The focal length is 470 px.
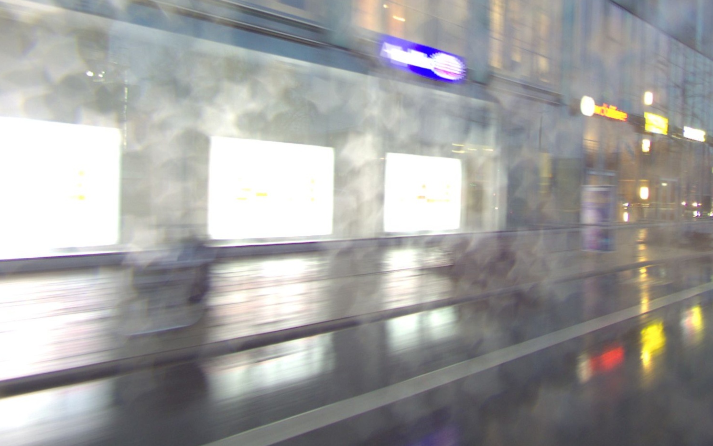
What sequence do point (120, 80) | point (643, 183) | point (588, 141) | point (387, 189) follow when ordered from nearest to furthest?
point (120, 80) < point (387, 189) < point (588, 141) < point (643, 183)

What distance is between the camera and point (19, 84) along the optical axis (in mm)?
8529

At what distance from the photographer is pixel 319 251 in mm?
10697

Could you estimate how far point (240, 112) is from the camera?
422 inches

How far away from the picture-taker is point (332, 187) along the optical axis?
2394 cm

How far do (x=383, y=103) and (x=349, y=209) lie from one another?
41.5 ft

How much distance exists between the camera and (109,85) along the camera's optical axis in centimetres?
827

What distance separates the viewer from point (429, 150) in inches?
505

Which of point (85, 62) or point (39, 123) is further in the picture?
point (39, 123)

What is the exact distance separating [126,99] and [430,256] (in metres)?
6.20

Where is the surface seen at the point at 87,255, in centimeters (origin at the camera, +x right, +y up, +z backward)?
(-452, -52, -827)

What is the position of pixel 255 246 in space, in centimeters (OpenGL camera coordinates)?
(-209, -46, -1006)

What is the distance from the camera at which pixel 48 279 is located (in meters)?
7.40

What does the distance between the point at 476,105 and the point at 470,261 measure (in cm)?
271

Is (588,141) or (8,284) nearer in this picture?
(8,284)

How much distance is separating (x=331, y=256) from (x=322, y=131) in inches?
113

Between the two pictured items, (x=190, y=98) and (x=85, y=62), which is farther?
(x=190, y=98)

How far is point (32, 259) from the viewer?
7.85m

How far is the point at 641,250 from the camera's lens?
12113 millimetres

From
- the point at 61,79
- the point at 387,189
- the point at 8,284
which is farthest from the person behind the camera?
the point at 387,189

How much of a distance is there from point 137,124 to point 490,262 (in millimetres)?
6663

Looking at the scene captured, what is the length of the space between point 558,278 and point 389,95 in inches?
235

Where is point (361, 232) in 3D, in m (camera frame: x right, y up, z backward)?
(0.13, -0.22, -11.70)
